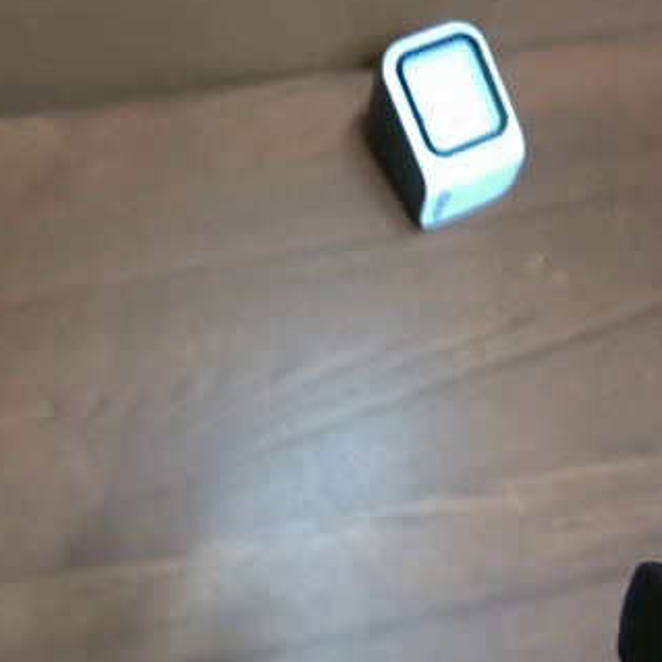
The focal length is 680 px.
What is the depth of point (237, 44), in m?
0.558
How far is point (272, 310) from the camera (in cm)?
52.5
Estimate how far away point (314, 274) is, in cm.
53.6
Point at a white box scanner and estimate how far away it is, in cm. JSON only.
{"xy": [445, 129], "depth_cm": 50.0}
